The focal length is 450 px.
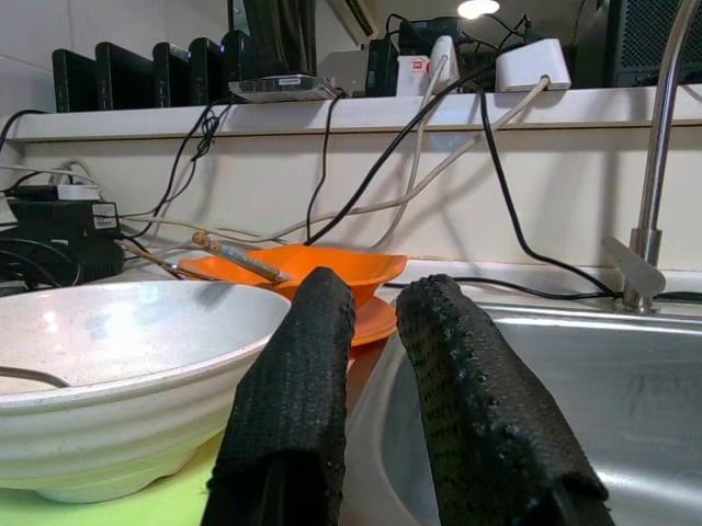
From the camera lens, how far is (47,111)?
77.7 cm

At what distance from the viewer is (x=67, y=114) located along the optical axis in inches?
26.91

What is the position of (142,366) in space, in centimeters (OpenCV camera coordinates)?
(-11.7, 6.1, 24.7)

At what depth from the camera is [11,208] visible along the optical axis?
57.7cm

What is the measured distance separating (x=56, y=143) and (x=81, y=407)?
2.480ft

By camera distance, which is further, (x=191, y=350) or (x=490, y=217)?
(x=490, y=217)

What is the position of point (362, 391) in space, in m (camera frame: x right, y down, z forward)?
(0.009, 0.089, 0.290)

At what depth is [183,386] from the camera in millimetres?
139

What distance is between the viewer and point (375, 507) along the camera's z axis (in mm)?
180

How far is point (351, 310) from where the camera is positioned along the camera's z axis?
0.303 feet

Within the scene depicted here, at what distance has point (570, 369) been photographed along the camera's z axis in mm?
454

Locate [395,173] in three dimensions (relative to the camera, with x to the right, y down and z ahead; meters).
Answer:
(0.060, -0.110, 0.567)

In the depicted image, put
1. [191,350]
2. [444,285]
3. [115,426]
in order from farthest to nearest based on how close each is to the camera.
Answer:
[191,350], [115,426], [444,285]

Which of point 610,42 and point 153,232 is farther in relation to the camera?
point 153,232

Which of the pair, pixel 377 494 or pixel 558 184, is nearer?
pixel 377 494

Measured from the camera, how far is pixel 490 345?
0.228 ft

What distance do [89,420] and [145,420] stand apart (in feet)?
0.052

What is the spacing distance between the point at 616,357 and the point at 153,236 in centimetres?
62.9

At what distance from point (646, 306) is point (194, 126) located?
0.598 meters

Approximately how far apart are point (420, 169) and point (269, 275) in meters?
0.320

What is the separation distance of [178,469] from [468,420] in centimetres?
16.0

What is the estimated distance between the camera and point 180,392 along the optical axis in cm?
13.9

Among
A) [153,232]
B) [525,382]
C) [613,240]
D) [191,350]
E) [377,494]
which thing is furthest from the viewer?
[153,232]
